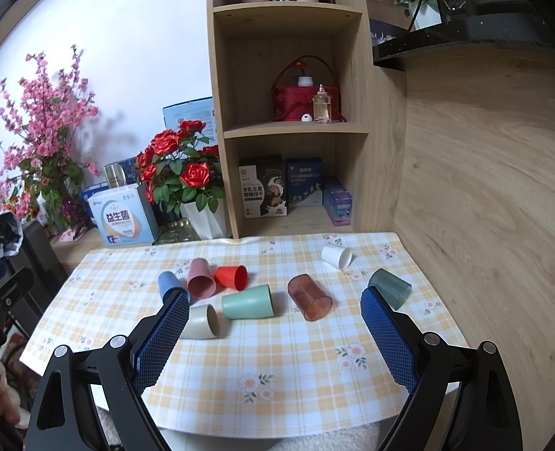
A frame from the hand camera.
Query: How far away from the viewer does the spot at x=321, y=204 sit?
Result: I'd estimate 1016mm.
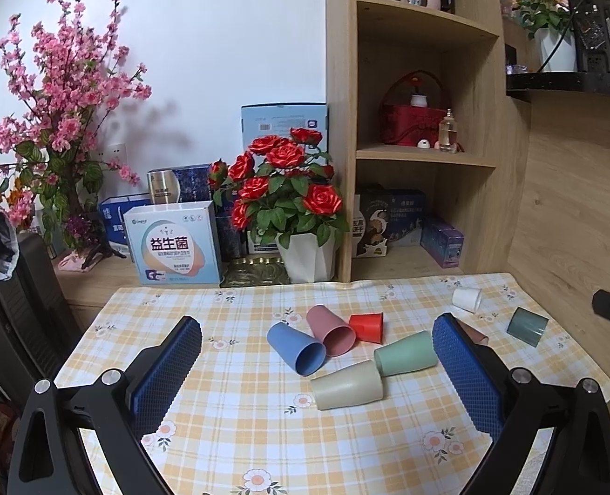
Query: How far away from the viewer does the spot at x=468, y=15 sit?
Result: I'd estimate 557mm.
